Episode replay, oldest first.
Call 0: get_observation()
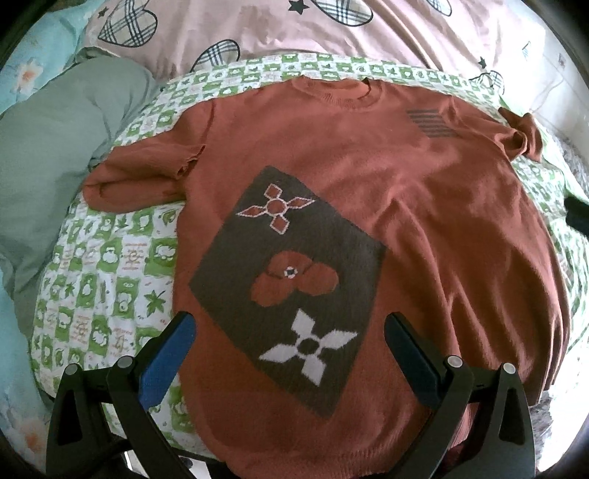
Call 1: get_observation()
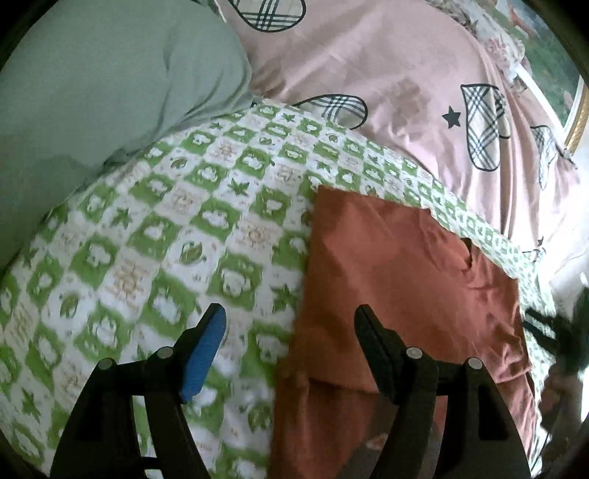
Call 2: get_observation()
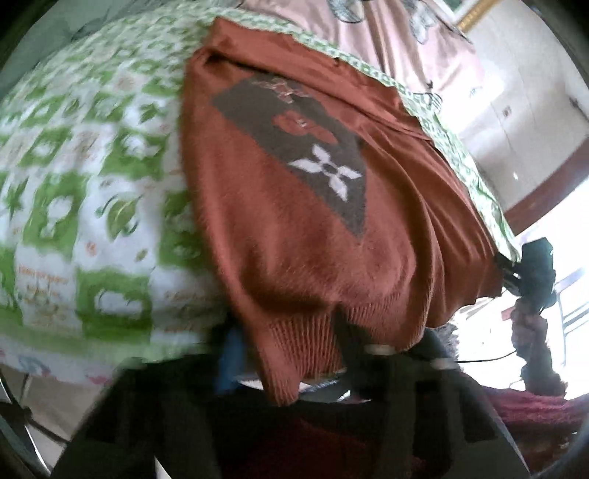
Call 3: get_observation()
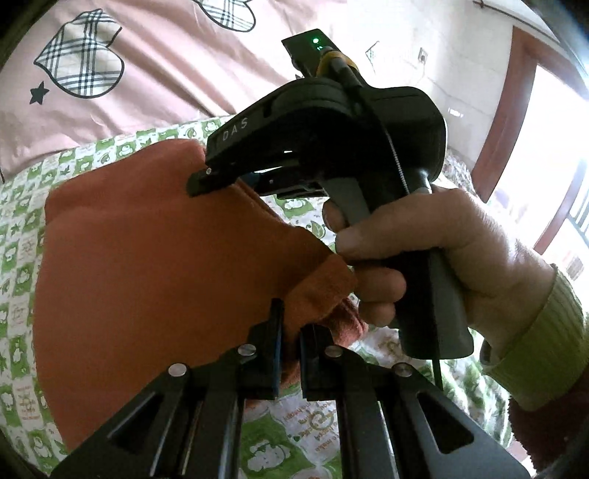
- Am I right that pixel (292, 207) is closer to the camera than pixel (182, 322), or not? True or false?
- False.
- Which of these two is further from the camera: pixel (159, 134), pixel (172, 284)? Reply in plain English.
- Pixel (159, 134) sits farther back.
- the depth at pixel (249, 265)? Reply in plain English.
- Roughly 0.128 m.
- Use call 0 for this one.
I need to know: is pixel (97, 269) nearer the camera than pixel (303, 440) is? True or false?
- False.
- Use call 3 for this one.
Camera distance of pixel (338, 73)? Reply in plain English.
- The depth is 0.084 m.
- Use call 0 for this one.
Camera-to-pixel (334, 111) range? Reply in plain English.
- It's roughly 0.289 m from the lens.
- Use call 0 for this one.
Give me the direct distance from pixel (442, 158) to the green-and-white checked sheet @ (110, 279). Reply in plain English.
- About 0.436 m apart.
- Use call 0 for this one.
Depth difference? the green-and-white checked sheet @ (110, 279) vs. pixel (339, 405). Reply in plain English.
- Just about 0.096 m.
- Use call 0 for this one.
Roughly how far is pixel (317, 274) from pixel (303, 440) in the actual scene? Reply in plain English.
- Roughly 0.124 m in a straight line.
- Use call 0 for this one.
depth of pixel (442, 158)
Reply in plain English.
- Roughly 0.215 m from the viewpoint.
